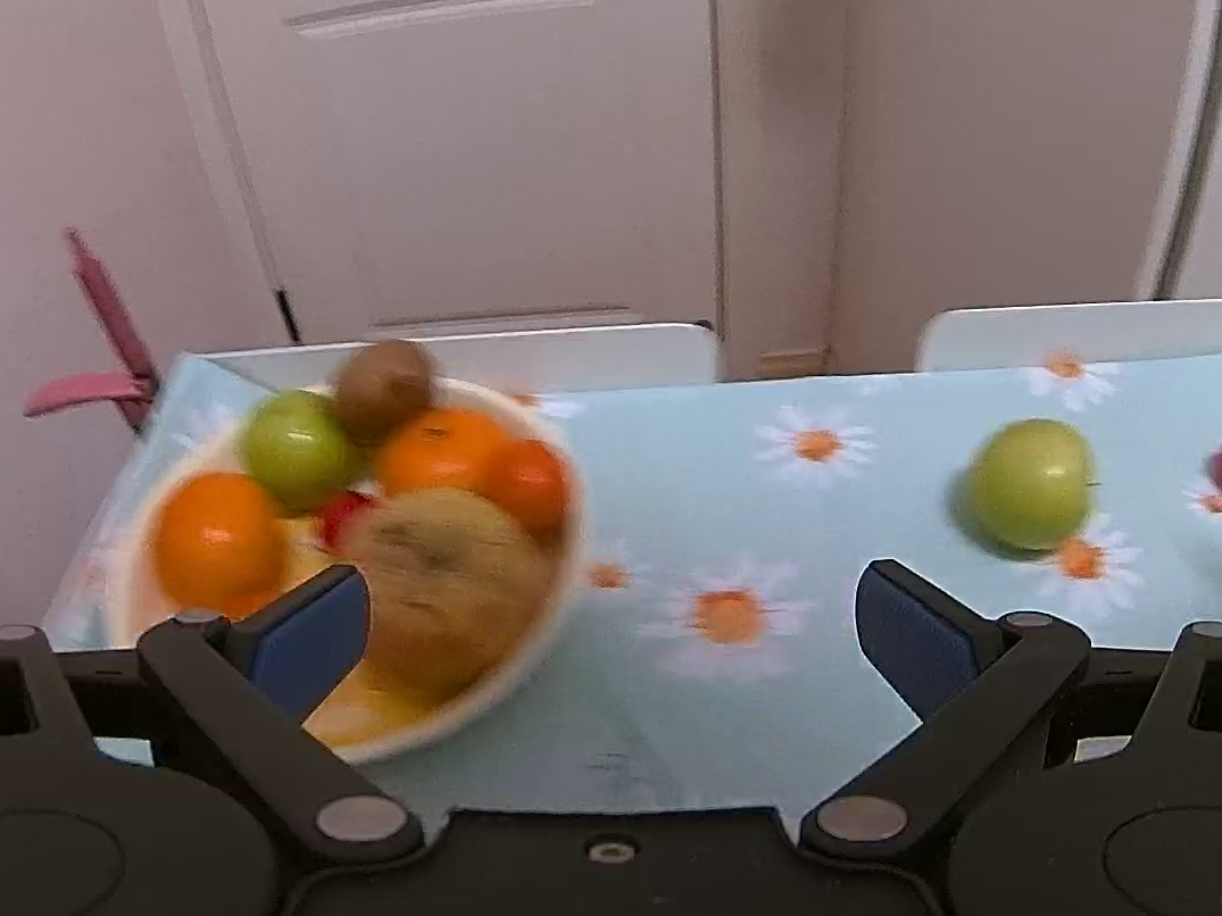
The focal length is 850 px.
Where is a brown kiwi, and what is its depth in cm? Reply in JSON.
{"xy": [388, 375], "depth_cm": 32.8}
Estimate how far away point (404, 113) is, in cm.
121.6
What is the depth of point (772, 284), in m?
1.41
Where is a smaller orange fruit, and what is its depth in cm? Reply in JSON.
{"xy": [530, 485], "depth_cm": 30.6}
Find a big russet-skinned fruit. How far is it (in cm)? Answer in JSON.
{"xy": [454, 597], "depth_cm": 25.6}
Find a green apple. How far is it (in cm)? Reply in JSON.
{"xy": [297, 449], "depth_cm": 34.0}
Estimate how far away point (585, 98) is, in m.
1.20
